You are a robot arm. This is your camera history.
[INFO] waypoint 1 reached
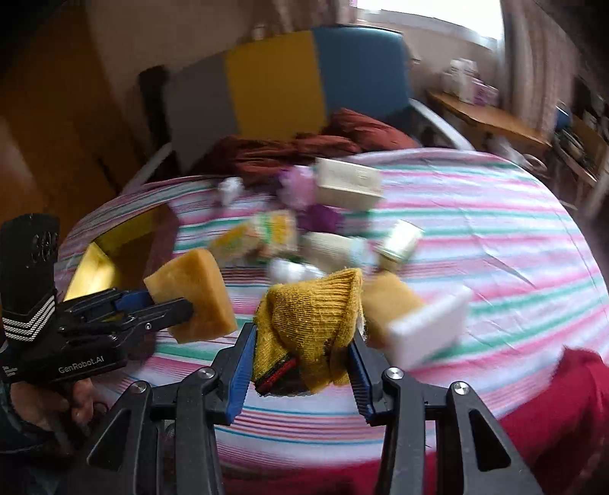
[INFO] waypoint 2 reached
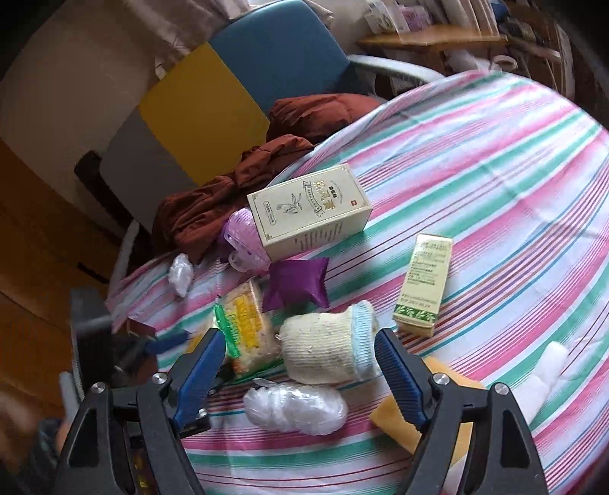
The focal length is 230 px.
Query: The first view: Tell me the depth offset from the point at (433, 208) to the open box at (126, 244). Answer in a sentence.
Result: The open box at (126, 244) is more remote from the camera than the point at (433, 208) by 9.0 centimeters.
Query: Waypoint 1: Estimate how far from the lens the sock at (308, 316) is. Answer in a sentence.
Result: The image puts the sock at (308, 316) at a depth of 10.5 centimeters.
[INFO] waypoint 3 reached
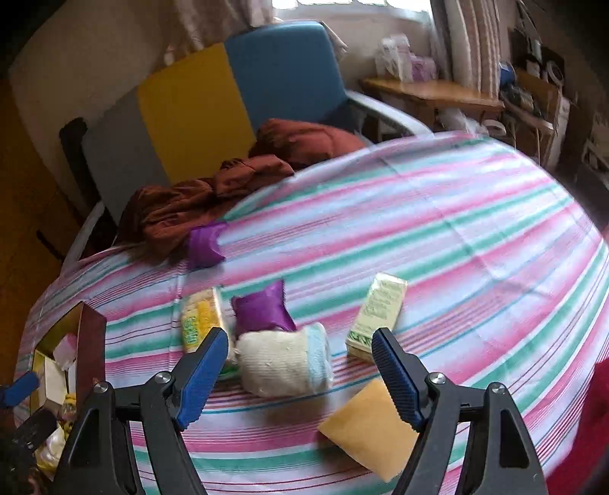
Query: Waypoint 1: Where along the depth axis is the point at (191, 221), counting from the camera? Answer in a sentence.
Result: Looking through the camera, the point at (191, 221) is about 41.9 centimeters away.
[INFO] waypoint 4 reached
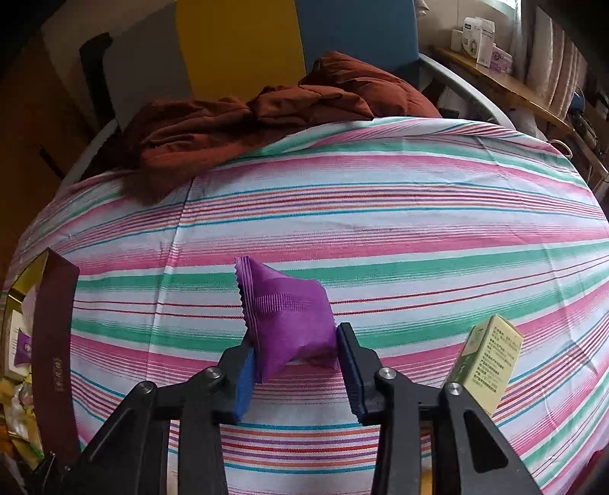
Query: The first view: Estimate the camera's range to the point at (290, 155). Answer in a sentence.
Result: Measured from the camera, the point at (290, 155) is 44.9 centimeters away.
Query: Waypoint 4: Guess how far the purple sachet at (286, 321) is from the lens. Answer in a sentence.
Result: The camera is separated from the purple sachet at (286, 321) by 10.4 centimeters.
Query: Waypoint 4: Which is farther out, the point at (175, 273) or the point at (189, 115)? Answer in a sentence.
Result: Comparing the point at (189, 115) and the point at (175, 273), the more distant object is the point at (189, 115).
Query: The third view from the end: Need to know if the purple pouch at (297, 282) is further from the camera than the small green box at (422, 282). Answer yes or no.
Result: yes
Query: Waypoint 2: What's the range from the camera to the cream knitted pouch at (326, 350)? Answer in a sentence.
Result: Judging by eye, the cream knitted pouch at (326, 350) is 14.7 centimeters from the camera.
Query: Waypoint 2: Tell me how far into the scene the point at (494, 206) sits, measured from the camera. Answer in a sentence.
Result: From the lens, the point at (494, 206) is about 16.2 centimeters away.
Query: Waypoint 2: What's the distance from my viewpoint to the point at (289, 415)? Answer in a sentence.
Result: The depth of the point at (289, 415) is 13.9 centimeters.
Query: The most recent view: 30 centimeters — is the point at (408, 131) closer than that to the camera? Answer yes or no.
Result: yes
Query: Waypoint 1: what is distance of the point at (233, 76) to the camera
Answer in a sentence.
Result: From the lens, the point at (233, 76) is about 71.4 centimeters away.
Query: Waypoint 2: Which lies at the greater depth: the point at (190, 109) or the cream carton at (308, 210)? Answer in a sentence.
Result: Between the point at (190, 109) and the cream carton at (308, 210), the one lying at greater depth is the point at (190, 109).
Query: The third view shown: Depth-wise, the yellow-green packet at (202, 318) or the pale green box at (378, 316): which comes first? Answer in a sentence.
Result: For the yellow-green packet at (202, 318) versus the pale green box at (378, 316), closer to the camera is the pale green box.
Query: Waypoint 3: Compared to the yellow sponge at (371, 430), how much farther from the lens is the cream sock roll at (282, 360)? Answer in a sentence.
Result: The front-to-back separation from the yellow sponge at (371, 430) back to the cream sock roll at (282, 360) is 4.0 centimeters.
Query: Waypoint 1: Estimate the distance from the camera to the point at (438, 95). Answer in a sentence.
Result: The depth at the point at (438, 95) is 76.9 centimeters.
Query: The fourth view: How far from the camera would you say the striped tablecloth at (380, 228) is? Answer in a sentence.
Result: The striped tablecloth at (380, 228) is at a depth of 16.7 centimeters.
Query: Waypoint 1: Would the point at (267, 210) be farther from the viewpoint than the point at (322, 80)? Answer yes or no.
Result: no
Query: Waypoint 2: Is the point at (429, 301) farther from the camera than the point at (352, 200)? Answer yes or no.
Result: no
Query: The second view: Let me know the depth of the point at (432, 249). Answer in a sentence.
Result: The distance from the camera to the point at (432, 249) comes out to 15.3 centimeters.
